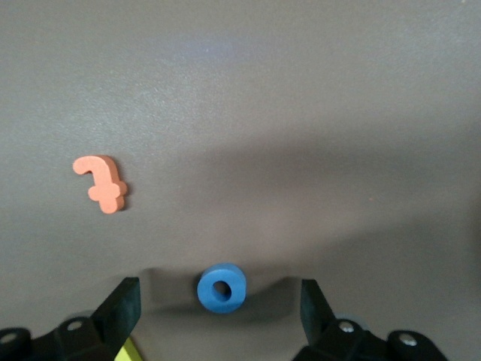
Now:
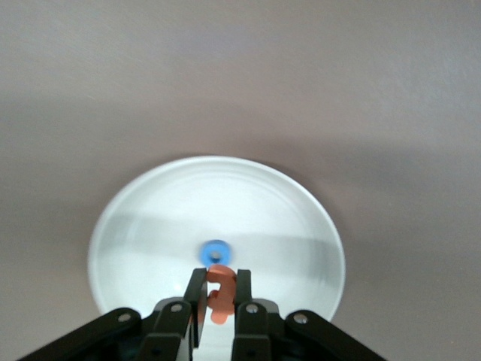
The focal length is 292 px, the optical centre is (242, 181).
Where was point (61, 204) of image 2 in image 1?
[433, 204]
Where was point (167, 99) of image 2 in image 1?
out of view
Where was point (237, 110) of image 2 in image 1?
out of view
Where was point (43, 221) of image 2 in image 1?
[407, 242]
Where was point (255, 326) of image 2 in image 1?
on the gripper
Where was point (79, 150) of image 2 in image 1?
[451, 101]
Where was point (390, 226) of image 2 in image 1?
out of view
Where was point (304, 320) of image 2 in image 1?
on the gripper
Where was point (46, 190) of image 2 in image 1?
[406, 188]
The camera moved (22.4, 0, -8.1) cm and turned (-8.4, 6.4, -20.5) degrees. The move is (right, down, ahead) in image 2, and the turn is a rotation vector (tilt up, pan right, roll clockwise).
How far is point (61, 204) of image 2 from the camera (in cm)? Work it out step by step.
Match in image 1: (433, 204)
Lens distortion: small
Without the rotation = (433, 204) rotated by (8.4, -6.4, 20.5) degrees = (376, 217)
Shift in x = 376 − 61 = 315 px
Pixels from centre = 376 − 242 = 134 px
Depth = (focal length × move right − pixels from centre × move ahead) ÷ shift = (292 × 22.4 − 134 × (-8.1)) ÷ 315 = (6540.8 − (-1085.4)) ÷ 315 = 7626.2 ÷ 315 = 24.2 cm
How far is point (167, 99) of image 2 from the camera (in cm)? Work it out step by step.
Match in image 1: out of view, so can't triangulate
Depth by eye ≈ 21.5 cm
